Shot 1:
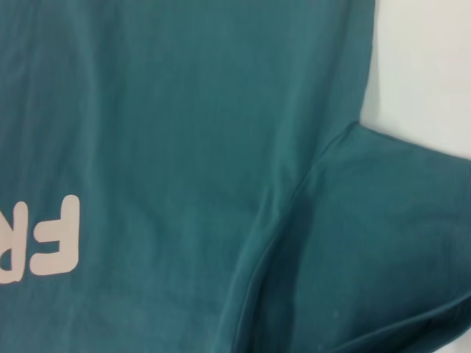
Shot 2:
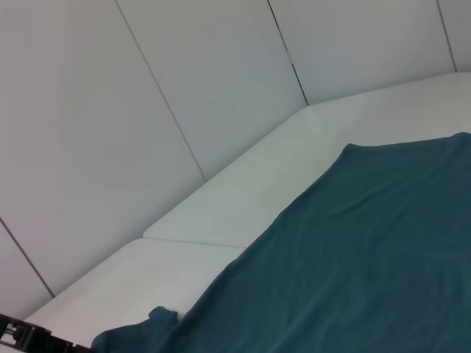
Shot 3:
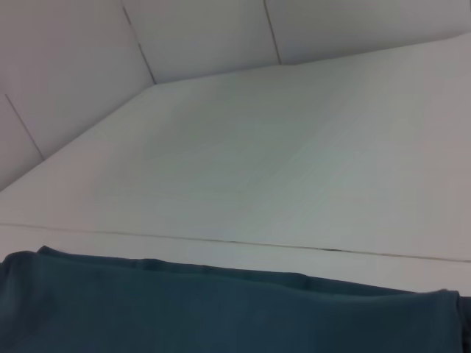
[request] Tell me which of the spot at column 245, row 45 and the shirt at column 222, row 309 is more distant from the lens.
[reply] the spot at column 245, row 45
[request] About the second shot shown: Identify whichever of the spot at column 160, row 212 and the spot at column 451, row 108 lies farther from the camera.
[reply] the spot at column 160, row 212
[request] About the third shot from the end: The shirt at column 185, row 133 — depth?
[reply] roughly 267 millimetres
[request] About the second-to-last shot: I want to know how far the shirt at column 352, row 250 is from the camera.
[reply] roughly 498 millimetres
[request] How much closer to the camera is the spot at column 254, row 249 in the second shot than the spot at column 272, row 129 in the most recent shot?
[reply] 117 millimetres
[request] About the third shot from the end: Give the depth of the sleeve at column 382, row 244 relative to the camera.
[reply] roughly 222 millimetres
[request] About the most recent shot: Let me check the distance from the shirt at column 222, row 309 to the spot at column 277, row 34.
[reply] roughly 711 millimetres
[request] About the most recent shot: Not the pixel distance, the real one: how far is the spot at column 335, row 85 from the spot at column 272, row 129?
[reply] roughly 169 millimetres
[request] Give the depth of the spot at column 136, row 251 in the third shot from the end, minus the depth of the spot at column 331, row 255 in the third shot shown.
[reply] -162 millimetres
